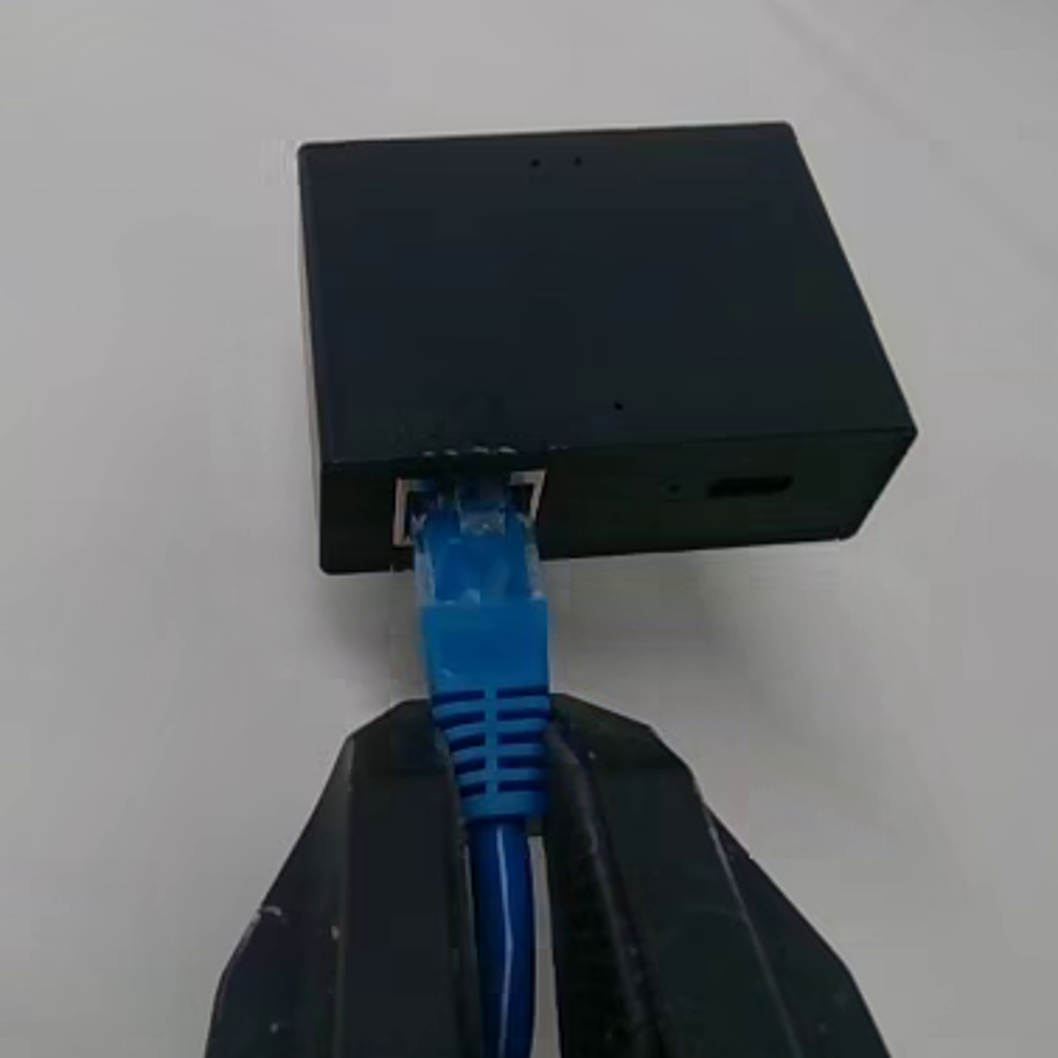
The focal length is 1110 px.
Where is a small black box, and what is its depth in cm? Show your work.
Position in the image: (587, 298)
Edges: (311, 359), (874, 325)
Span in pixels = √((874 - 311)² + (359 - 325)²) = 564 px
Actual span ≈ 5.5 cm
Distance from the camera = focal length × actual span / span in pixels = 1110 × 5.5 / 564 = 10.8 cm
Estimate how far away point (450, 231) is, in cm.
11.2
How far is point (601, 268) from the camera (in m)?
0.110
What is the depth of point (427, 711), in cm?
9.2
